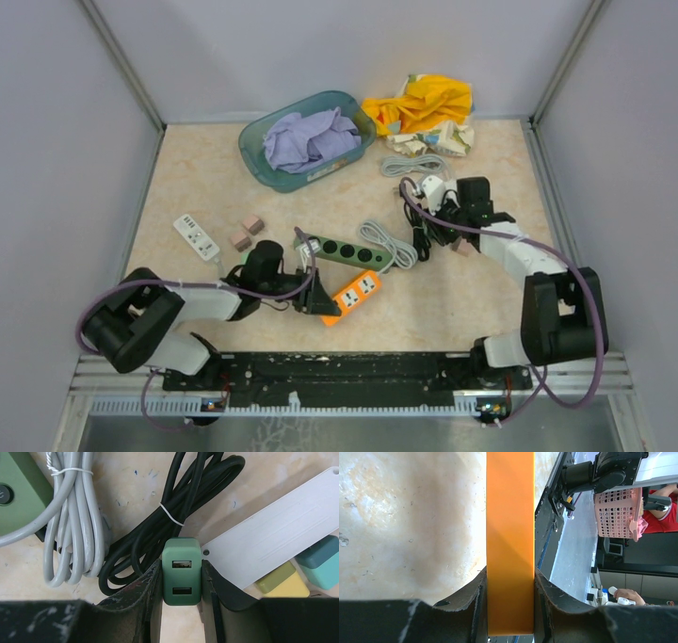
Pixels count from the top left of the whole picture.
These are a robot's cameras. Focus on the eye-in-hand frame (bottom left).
Query: The white power strip at [287, 534] is on the left or the right of the end effector?
Result: right
Query: Is 2 in more than the distance from the fingertips to the green plug at [181, 560]? Reply YES or NO.
Result: YES
Query: How much reach is still needed along the approach axis to get level with the white power strip at [287, 534]?
Result: about 1.2 in
